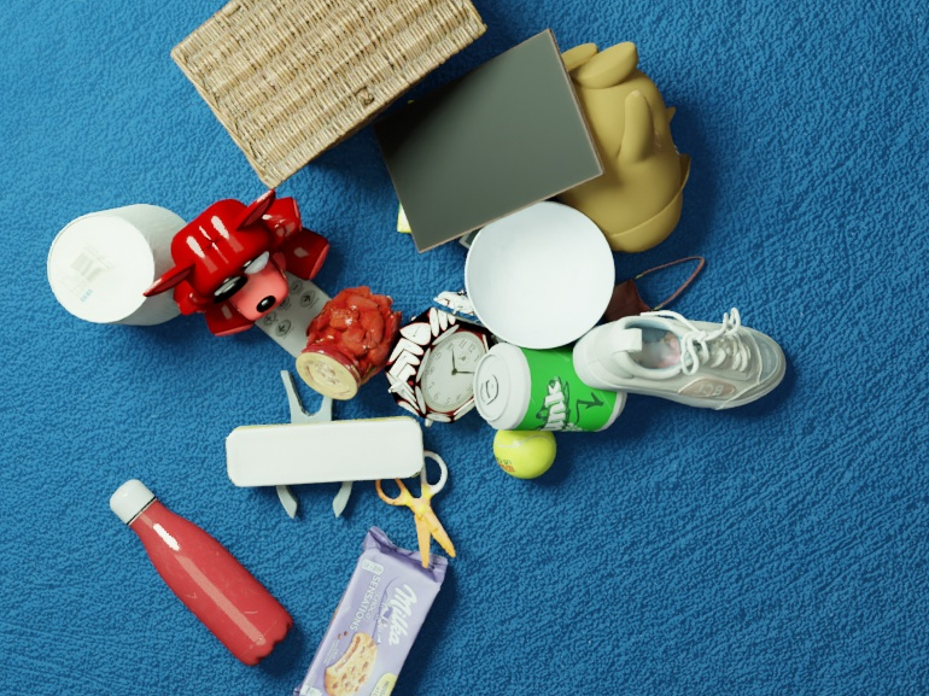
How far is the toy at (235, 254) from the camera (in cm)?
108.5
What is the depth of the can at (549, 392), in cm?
112.5
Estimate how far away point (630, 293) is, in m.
1.147
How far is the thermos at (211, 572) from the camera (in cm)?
119.9
